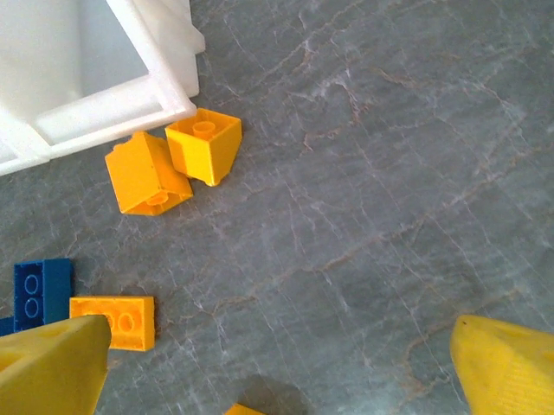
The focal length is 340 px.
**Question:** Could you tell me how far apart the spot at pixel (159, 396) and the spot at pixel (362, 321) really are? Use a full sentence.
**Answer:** The straight-line distance between the spot at pixel (159, 396) and the spot at pixel (362, 321) is 14.0 cm.

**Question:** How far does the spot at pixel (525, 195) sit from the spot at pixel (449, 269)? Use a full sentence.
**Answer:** The Euclidean distance from the spot at pixel (449, 269) to the spot at pixel (525, 195) measures 4.8 cm.

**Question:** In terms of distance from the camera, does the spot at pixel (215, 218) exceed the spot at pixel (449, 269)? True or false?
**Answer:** True

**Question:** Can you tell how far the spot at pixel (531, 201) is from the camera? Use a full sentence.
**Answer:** The range from the camera to the spot at pixel (531, 201) is 15.4 cm.

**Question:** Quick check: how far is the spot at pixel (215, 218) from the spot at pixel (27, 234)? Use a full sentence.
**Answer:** As the crow flies, the spot at pixel (215, 218) to the spot at pixel (27, 234) is 17.6 cm.

